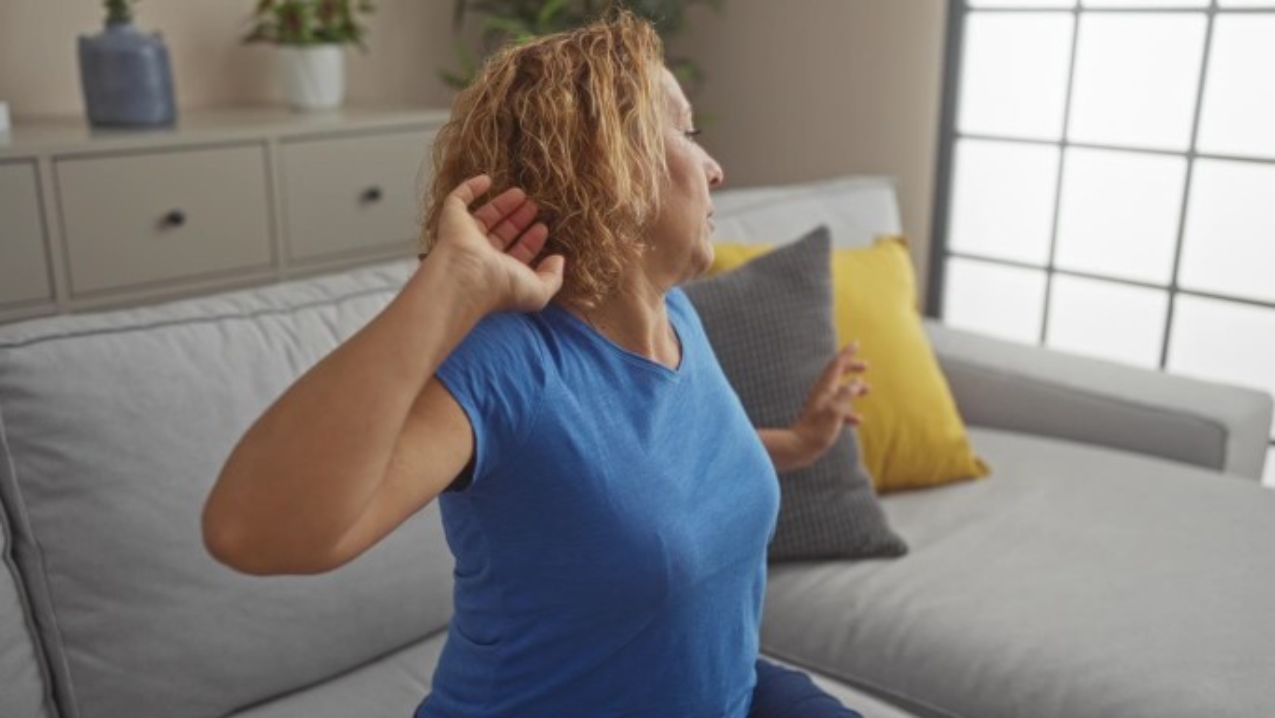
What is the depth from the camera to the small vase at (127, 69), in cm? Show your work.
Opposite edges: (126, 22), (126, 127)
True size parallel to the image plane ~ 23.3 cm
Size in the image = 127 - 22 = 105 px
Focal length ~ 1210 px
Distance from the camera = focal length * true size / size in the image = 1210 * 23.3 / 105 = 268.5 cm
